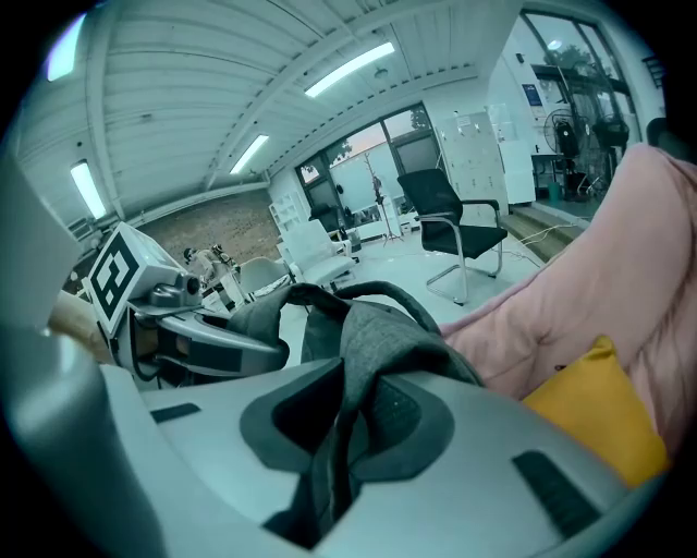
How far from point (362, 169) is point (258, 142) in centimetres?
235.6

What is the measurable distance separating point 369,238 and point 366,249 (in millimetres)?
748

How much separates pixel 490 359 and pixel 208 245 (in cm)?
470.9

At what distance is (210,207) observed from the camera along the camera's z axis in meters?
3.121

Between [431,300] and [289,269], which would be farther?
[289,269]

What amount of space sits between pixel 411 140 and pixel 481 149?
1571mm

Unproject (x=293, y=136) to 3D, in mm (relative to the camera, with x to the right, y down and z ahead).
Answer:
(-1338, -3240, 2967)

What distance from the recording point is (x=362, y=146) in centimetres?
327.6

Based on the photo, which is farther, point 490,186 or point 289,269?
point 490,186

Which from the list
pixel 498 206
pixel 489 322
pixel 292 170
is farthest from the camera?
pixel 292 170

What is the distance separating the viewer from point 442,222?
1.214 m

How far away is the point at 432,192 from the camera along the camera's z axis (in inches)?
45.38

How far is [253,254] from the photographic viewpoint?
4.111 metres

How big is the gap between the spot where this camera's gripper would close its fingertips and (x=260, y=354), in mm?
71

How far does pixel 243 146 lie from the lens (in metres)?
2.431

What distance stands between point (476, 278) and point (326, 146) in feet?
14.499

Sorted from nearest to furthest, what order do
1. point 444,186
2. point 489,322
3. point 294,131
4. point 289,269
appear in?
point 489,322
point 444,186
point 289,269
point 294,131

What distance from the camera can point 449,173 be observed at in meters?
2.337

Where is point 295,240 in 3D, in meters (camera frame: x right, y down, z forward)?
(-0.595, -0.399, 1.667)

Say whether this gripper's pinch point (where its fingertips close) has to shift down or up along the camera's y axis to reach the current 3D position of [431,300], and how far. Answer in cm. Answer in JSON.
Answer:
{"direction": "down", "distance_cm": 13.6}

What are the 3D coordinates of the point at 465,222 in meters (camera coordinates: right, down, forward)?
(2.184, -1.059, 2.705)

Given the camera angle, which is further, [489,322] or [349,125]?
[349,125]

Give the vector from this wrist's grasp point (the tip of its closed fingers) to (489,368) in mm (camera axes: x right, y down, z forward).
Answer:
(195, 71, 61)

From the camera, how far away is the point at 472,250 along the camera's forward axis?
849mm

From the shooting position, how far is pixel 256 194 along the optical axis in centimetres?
416.8

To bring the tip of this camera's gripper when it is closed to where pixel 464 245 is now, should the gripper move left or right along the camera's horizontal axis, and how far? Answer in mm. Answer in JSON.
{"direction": "right", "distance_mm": 728}

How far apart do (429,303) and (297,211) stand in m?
4.165
